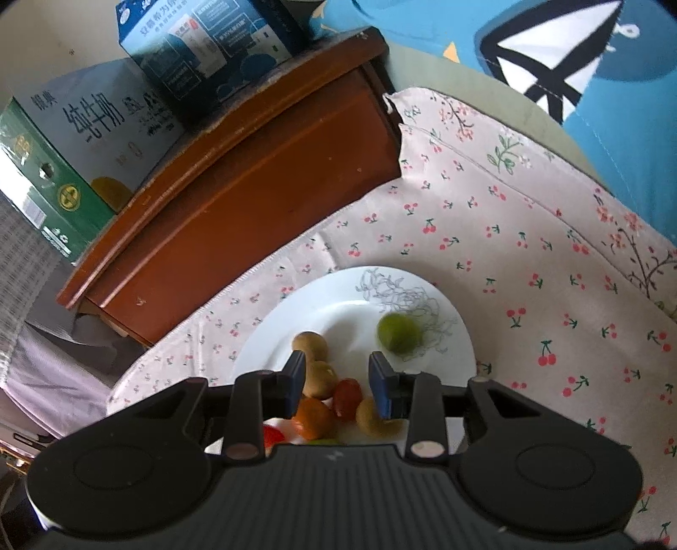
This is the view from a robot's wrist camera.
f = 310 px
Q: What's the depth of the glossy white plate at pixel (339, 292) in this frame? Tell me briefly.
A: That's 27.2cm.
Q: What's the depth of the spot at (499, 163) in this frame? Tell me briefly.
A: That's 18.3cm.
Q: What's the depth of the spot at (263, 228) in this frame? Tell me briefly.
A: That's 34.5cm.
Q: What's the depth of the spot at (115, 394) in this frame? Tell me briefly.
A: That's 40.1cm.
